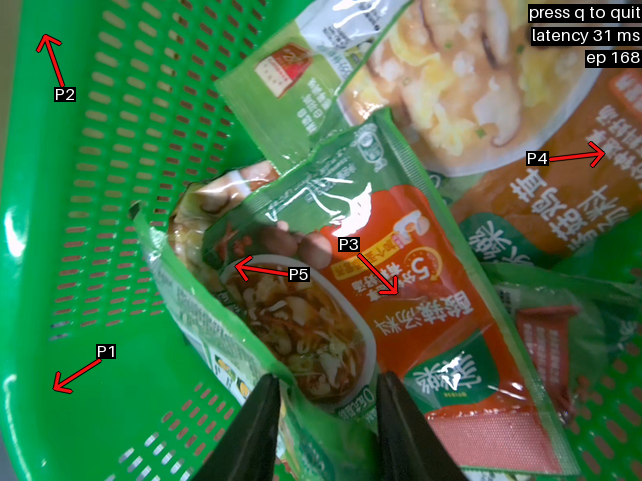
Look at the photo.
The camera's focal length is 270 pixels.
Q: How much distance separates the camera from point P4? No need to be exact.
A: 0.09m.
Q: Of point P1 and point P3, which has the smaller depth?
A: Point P3.
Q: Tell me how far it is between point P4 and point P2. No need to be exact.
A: 0.20m.
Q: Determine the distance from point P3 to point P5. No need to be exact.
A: 0.08m.
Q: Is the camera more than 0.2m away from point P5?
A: Nope.
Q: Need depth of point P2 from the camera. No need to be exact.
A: 0.10m.
